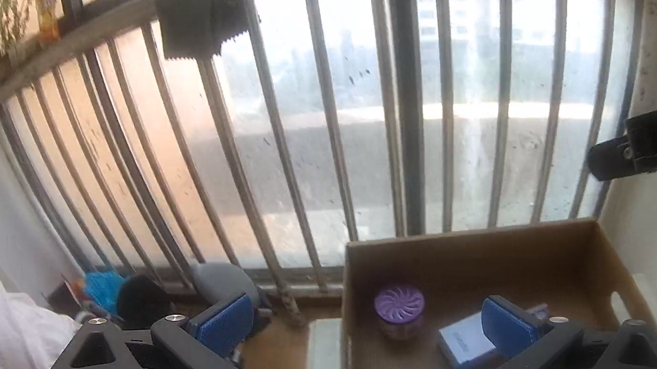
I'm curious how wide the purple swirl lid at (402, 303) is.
Looks like 65 mm.
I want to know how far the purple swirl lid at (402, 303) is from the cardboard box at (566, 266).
Around 268 mm, point to point.
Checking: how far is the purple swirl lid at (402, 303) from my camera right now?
The purple swirl lid at (402, 303) sits about 450 mm away.
